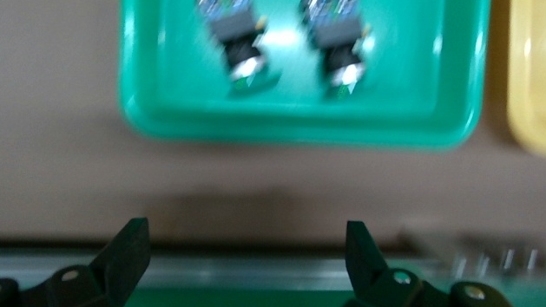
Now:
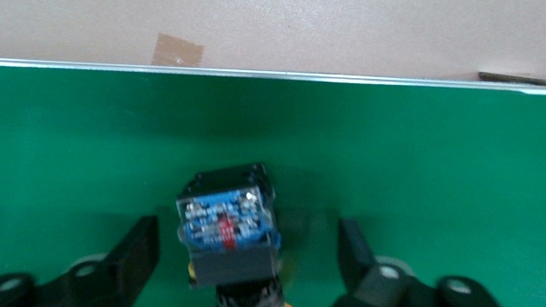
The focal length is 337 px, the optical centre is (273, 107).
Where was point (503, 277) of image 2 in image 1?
out of view
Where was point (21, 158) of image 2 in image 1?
out of view
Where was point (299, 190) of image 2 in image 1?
out of view
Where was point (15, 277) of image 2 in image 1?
on the gripper
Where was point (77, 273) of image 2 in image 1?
on the gripper
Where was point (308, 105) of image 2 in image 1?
[254, 302]
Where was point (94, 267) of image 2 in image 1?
on the gripper
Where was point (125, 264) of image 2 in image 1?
on the gripper
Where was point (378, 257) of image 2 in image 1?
on the gripper
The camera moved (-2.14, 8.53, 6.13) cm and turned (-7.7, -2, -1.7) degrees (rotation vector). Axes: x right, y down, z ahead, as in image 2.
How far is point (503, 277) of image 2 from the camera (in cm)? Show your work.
In image 1: out of view, so can't triangulate
Depth by eye ≈ 15.8 cm
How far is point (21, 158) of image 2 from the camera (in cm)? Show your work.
In image 1: out of view, so can't triangulate
Depth by eye ≈ 14.6 cm
